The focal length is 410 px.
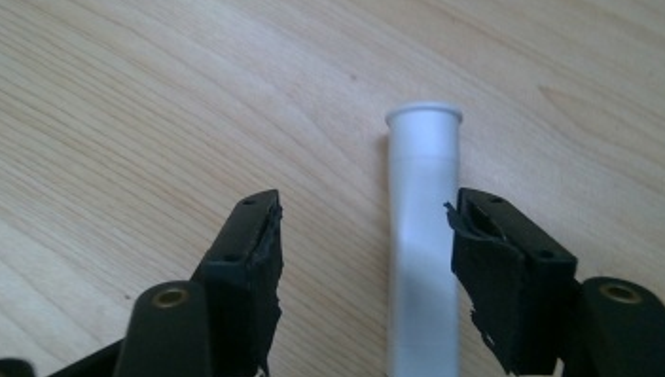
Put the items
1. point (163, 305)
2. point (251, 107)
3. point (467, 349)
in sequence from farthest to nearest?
point (251, 107) → point (467, 349) → point (163, 305)

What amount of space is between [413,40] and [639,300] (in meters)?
0.133

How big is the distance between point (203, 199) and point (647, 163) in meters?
0.170

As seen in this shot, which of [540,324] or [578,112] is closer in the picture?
[540,324]

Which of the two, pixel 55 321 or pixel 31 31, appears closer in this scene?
pixel 55 321

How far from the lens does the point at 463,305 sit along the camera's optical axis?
145mm

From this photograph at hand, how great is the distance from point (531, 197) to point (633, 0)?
0.334 feet

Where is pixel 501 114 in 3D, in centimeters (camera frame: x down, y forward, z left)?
(-2.9, 16.3, -6.7)

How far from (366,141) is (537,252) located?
9.7 centimetres

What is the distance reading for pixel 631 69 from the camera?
0.168 metres

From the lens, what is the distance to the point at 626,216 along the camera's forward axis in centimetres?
15.3

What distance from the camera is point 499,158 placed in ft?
0.520

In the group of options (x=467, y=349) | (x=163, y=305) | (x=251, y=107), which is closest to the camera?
(x=163, y=305)

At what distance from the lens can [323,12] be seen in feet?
0.567

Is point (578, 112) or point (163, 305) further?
point (578, 112)

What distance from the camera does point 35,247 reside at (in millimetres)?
149

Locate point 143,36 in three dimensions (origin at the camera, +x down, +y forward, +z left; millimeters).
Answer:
(-63, 170, 78)

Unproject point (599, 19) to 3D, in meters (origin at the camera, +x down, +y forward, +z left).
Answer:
(-0.071, 0.173, -0.113)

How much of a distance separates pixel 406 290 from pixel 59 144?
5.54 inches

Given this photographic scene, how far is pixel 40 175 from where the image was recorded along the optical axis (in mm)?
156

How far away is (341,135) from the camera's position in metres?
0.160

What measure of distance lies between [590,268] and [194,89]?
165mm

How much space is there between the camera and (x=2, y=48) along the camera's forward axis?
0.168 m
